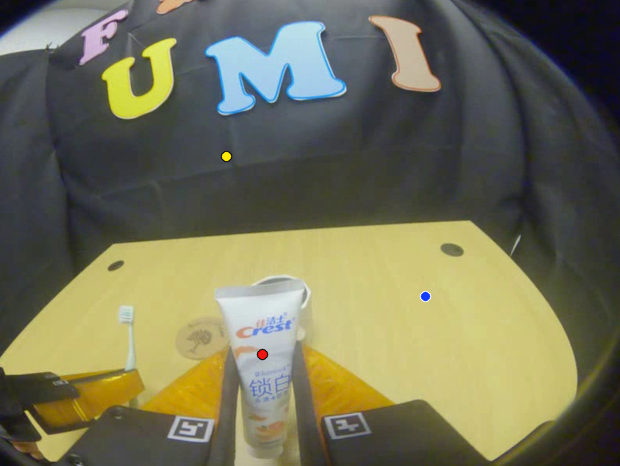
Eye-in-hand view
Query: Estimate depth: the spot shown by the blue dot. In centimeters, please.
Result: Around 38 centimetres.
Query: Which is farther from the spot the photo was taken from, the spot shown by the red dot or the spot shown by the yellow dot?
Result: The spot shown by the yellow dot is more distant.
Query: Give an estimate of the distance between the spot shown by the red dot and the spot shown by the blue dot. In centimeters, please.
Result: They're about 36 centimetres apart.
